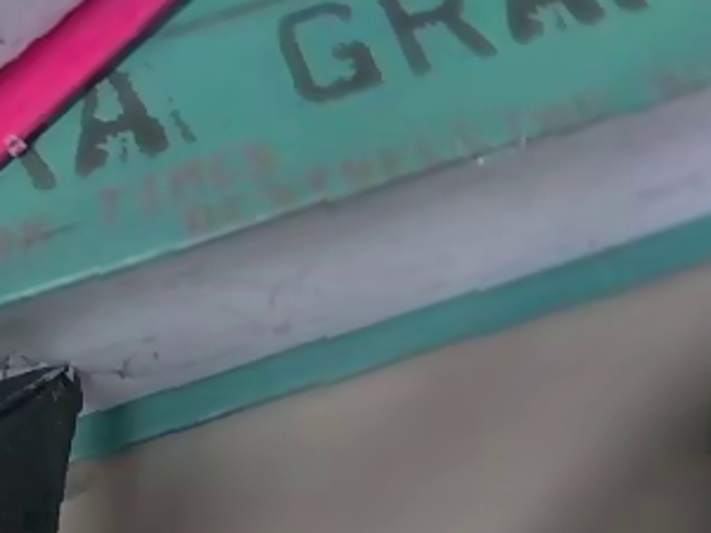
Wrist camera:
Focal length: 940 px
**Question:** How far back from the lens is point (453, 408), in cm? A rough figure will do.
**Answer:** About 11 cm from the camera.

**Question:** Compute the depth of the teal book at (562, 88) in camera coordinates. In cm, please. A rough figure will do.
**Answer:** Looks like 9 cm.

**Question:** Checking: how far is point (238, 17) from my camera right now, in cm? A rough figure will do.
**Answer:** About 10 cm.

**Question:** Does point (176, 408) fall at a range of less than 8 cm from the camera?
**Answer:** No

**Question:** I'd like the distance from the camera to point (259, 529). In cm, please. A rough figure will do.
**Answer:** The camera is 10 cm from point (259, 529).

